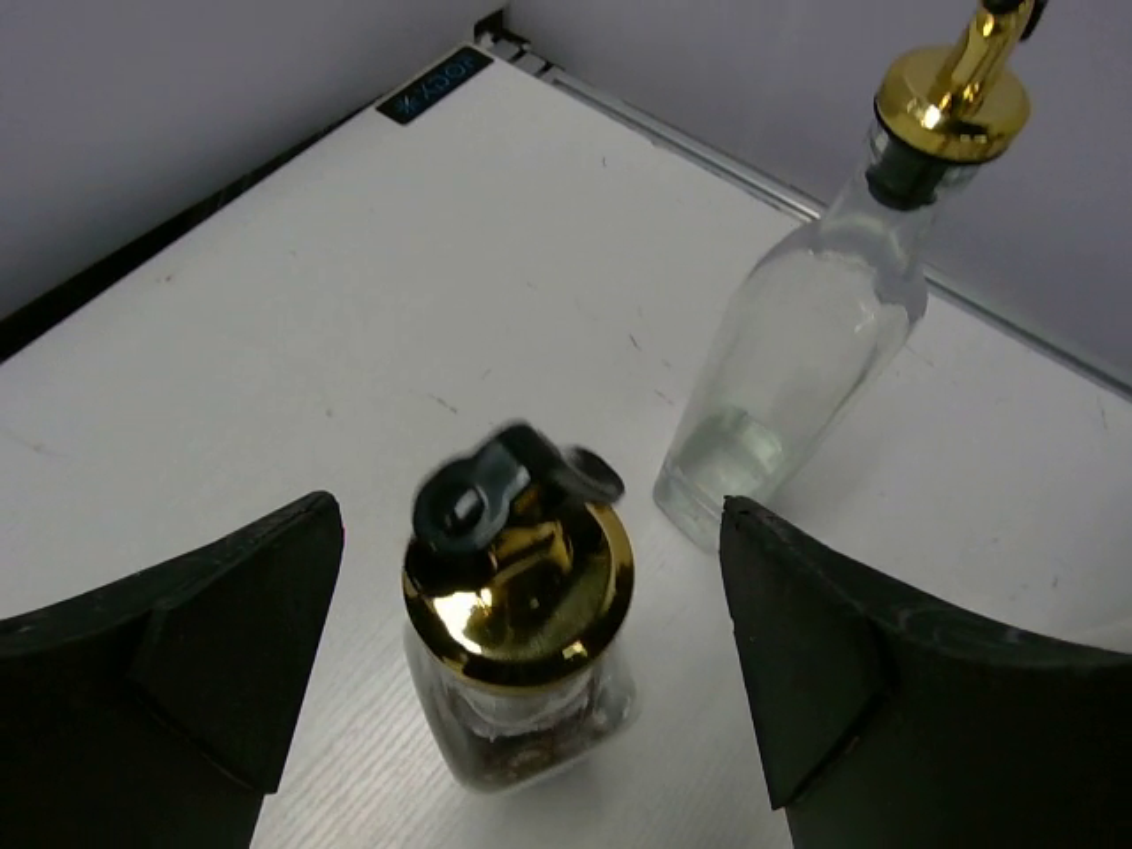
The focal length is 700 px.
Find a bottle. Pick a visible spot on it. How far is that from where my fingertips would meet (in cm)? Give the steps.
Where the fingertips would meet: pixel (527, 509), depth ≈ 14.9 cm
Bottle: pixel (835, 299), depth ≈ 21.4 cm
Ahead = object depth − fingertip depth = 21.4 − 14.9 = 6.5 cm
Right of the fingertips ≈ 9.3 cm
Down from the fingertips ≈ -5.7 cm
Straight-line distance = √(ahead² + right² + down²) = √(6.5² + 9.3² + (-5.7)²) = 12.7 cm
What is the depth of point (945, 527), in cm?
39.5
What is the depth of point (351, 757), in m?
0.329
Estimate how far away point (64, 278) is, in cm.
46.4
